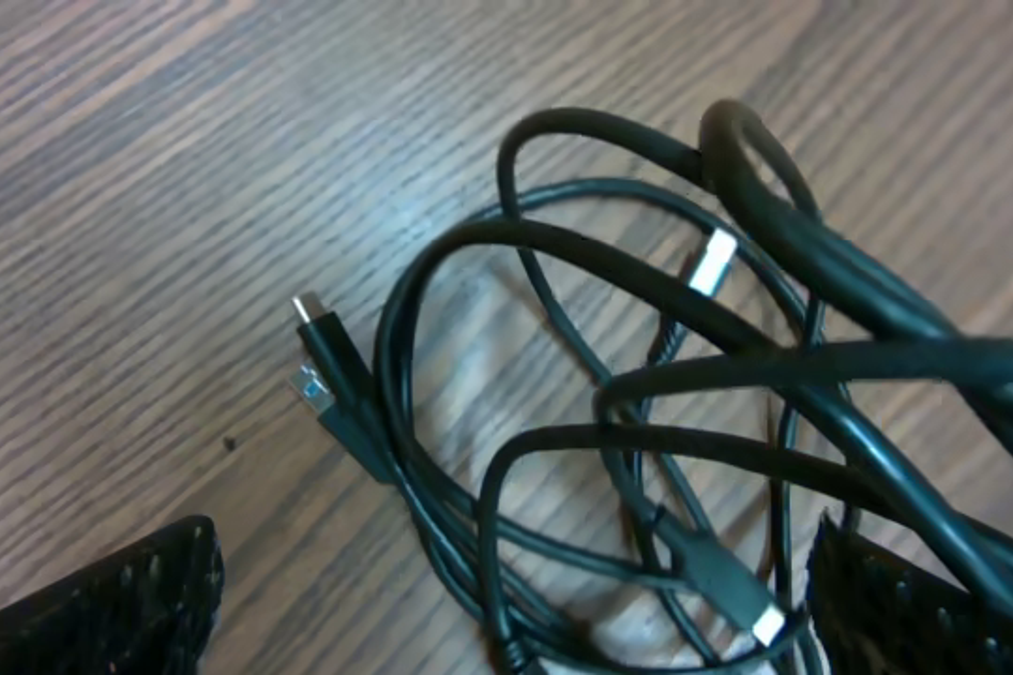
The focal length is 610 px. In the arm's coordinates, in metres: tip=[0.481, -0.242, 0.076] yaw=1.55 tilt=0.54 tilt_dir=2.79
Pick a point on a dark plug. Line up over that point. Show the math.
Dark plug: pixel (310, 314)
Where the gripper would land: (465, 470)
Offset right in the picture: about -0.043 m
Offset up in the picture: about 0.044 m
Picture right, in the arm's axes = (cos(yaw), sin(yaw)) = (cos(1.55), sin(1.55)) = (0.021, 1.000)
Picture up, in the arm's axes = (-sin(yaw), cos(yaw)) = (-1.000, 0.021)
Move = offset right * picture right + offset up * picture up = -0.043 * (0.021, 1.000) + 0.044 * (-1.000, 0.021) = (-0.045, -0.042) m
Target = tip + move = (0.481, -0.242) + (-0.045, -0.042) = (0.436, -0.284) m
Distance to move = sqrt((-0.045)^2 + (-0.042)^2) = 0.062 m
Already lined up (within 0.02 m)? 0.062 >= 0.02, so no
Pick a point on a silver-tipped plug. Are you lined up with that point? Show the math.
Silver-tipped plug: pixel (711, 259)
Where the gripper would land: (465, 470)
Offset right in the picture: about 0.076 m
Offset up in the picture: about 0.064 m
Picture right, in the arm's axes = (cos(yaw), sin(yaw)) = (cos(1.55), sin(1.55)) = (0.021, 1.000)
Picture up, in the arm's axes = (-sin(yaw), cos(yaw)) = (-1.000, 0.021)
Move = offset right * picture right + offset up * picture up = 0.076 * (0.021, 1.000) + 0.064 * (-1.000, 0.021) = (-0.062, 0.077) m
Target = tip + move = (0.481, -0.242) + (-0.062, 0.077) = (0.419, -0.165) m
Distance to move = sqrt((-0.062)^2 + 0.077^2) = 0.099 m
Lined up (within 0.02 m)? 0.099 >= 0.02, so no
